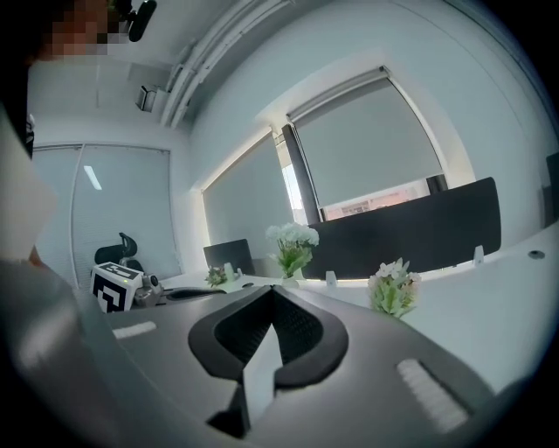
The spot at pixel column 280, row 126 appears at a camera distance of 85.6 cm.
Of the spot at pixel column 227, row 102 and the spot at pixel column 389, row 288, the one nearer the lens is the spot at pixel column 389, row 288.
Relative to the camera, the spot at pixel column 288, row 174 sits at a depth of 87.0 cm.
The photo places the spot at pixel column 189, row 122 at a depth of 159.0 cm.
